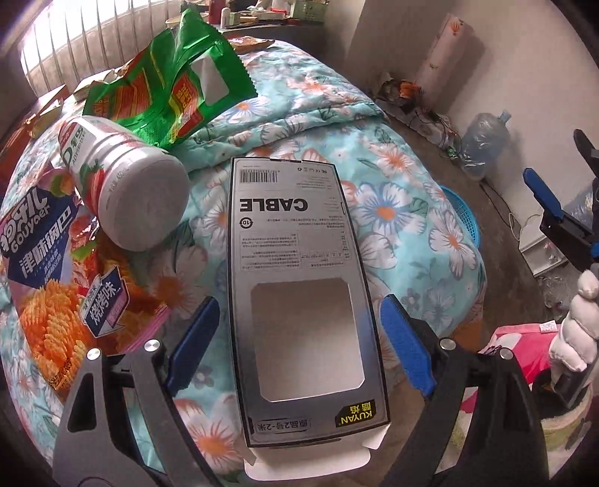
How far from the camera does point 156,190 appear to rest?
11.8 cm

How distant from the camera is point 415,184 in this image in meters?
0.229

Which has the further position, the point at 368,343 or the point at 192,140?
the point at 192,140

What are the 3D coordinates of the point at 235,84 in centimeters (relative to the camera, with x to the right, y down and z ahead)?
(-4.9, -11.6, 14.0)

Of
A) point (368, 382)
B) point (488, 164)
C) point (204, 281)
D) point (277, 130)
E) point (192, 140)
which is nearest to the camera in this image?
point (368, 382)

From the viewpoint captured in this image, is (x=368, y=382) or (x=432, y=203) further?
(x=432, y=203)

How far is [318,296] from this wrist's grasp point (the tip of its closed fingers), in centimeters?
1.1

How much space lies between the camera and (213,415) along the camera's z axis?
111 mm

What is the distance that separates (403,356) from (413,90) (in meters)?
1.402

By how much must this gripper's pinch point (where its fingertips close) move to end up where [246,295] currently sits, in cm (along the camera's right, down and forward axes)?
(-3.0, -0.3, -0.6)

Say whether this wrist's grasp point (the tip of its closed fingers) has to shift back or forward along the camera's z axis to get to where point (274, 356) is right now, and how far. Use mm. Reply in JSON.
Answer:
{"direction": "back", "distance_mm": 21}

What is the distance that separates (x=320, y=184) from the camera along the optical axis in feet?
0.552

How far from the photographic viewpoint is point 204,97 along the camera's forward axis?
14.3 centimetres

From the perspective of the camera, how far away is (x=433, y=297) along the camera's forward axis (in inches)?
6.89

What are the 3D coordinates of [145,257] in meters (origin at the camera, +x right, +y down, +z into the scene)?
(-0.120, 0.014, 0.148)

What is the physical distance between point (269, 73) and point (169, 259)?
11.15 inches

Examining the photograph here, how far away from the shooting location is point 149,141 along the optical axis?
180 mm

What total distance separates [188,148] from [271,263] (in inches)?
5.70

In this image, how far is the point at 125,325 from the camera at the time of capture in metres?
0.110

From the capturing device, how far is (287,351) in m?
0.113

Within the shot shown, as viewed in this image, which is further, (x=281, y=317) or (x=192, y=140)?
(x=192, y=140)

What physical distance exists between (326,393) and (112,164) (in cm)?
17.7

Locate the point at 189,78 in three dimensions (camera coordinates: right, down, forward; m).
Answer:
(-0.094, -0.136, 0.144)

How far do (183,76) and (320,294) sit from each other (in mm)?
210

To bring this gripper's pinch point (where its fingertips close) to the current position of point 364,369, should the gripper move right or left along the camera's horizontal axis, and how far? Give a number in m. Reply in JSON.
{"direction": "right", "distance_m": 0.037}

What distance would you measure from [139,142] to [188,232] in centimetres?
7.9

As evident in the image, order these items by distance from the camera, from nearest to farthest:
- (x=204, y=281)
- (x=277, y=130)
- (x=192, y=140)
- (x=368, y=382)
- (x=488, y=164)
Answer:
(x=368, y=382), (x=204, y=281), (x=192, y=140), (x=277, y=130), (x=488, y=164)
